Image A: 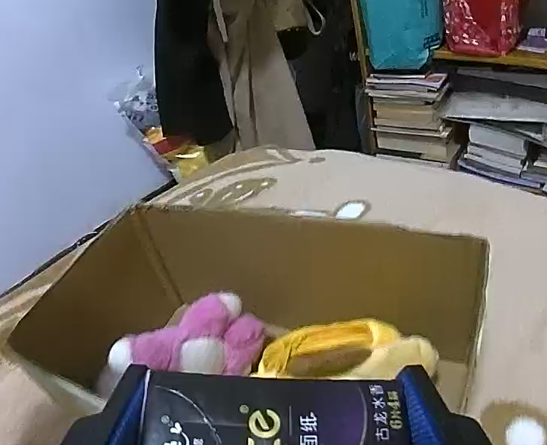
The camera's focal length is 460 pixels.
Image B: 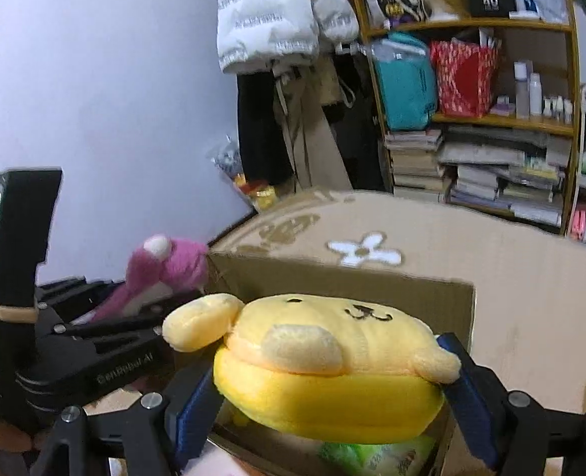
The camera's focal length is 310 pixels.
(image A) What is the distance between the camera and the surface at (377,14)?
around 96.8 centimeters

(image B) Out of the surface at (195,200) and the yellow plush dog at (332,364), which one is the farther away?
the surface at (195,200)

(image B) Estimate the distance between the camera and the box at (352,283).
around 22.4 centimeters

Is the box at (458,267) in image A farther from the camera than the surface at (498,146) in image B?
no

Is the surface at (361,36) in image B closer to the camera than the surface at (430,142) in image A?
yes

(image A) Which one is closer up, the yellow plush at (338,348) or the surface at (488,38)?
the yellow plush at (338,348)

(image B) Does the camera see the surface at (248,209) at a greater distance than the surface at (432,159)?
yes

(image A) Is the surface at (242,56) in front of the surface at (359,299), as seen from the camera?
no

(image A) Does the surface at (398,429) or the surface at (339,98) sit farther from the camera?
the surface at (339,98)

